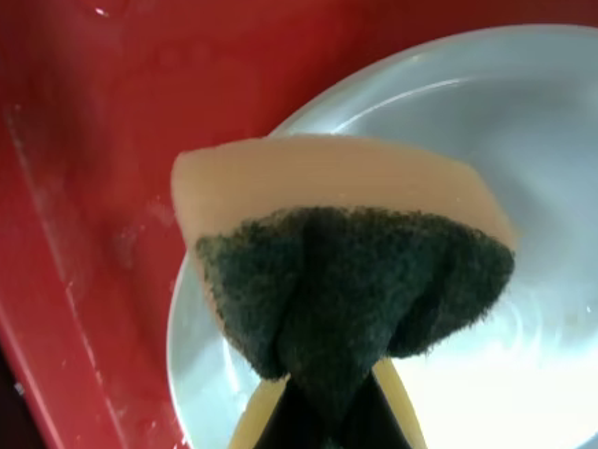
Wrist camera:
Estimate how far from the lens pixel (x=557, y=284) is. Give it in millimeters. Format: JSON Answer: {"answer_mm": 137}
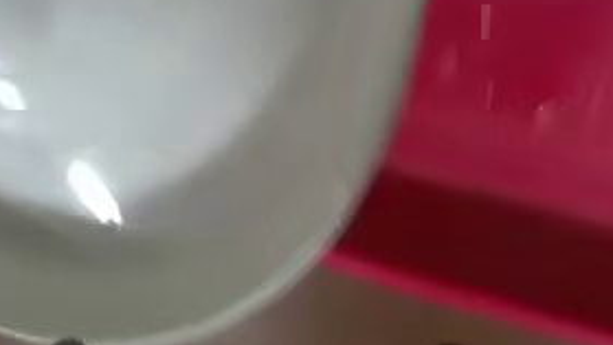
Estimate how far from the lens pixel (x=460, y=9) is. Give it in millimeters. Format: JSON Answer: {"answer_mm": 113}
